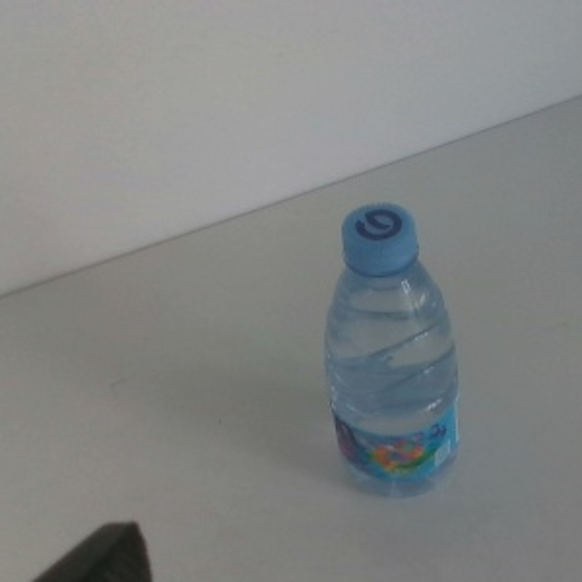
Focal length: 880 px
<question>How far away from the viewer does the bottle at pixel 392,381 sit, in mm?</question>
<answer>It's about 396 millimetres away.</answer>
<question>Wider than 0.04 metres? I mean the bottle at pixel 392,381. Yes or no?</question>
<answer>Yes.</answer>
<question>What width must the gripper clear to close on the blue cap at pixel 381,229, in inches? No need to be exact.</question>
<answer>Looks like 1 inch.</answer>
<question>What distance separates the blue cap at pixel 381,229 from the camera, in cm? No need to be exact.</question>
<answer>Looks like 36 centimetres.</answer>
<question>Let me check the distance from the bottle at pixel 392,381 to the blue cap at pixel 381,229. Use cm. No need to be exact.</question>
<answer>About 7 centimetres.</answer>
